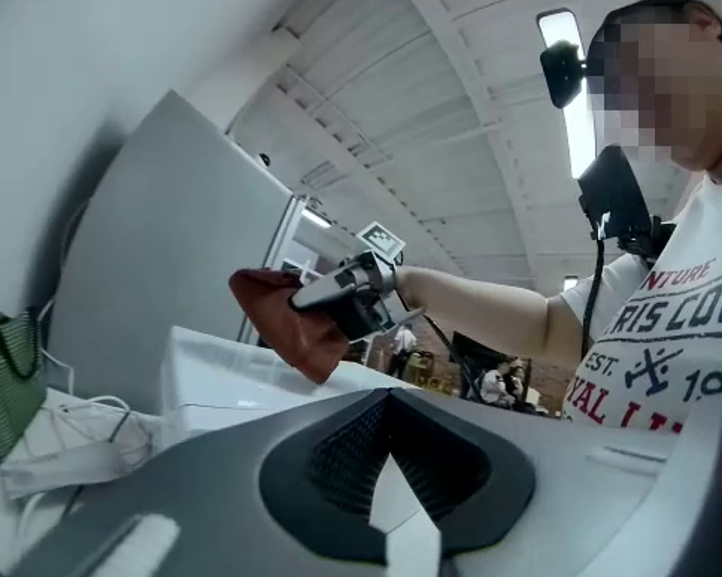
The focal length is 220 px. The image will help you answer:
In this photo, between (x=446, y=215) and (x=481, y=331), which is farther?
(x=446, y=215)

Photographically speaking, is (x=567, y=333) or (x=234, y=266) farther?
(x=234, y=266)

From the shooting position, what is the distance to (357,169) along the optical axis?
242.1cm

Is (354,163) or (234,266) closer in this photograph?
(234,266)

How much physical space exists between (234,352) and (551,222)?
3309 millimetres

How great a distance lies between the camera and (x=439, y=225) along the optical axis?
10.479 feet

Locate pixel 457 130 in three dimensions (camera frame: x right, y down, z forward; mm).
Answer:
(828, -1413, 1631)

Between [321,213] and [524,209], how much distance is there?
3.162m

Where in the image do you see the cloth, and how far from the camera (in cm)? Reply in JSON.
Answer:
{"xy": [281, 322], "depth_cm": 25.5}

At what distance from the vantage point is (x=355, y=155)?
7.714 feet

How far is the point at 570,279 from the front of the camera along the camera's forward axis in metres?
2.485

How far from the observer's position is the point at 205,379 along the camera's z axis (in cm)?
18.9

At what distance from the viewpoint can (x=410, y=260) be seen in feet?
14.670

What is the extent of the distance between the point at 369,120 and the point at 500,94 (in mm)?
1174

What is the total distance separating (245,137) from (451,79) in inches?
97.91

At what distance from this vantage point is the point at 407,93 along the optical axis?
1.444 metres

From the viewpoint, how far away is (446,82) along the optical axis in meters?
1.246

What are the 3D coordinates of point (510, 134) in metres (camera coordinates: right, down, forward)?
(1.249, -1.319, 1.435)

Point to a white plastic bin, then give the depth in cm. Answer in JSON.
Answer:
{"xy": [225, 382], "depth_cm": 20.3}
